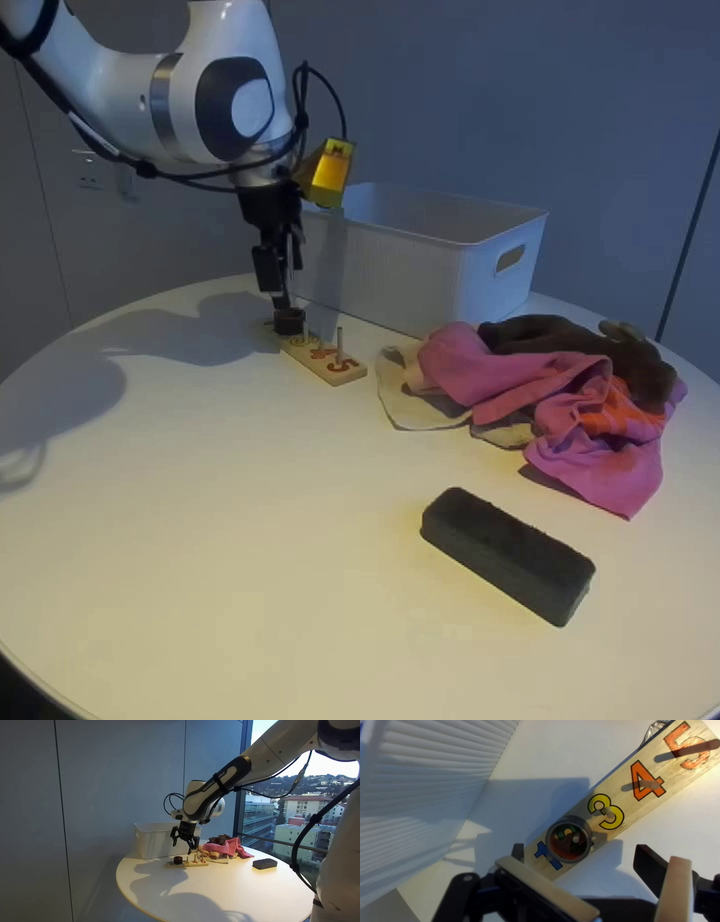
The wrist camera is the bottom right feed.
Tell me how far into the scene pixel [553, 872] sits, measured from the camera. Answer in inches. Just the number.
9.8
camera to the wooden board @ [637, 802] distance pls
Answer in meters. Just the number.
0.206
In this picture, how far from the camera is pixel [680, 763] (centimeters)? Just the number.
18.8
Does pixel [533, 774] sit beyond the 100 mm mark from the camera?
yes
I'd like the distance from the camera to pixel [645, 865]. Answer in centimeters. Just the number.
14.6
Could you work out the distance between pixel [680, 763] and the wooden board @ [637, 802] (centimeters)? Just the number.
4.9
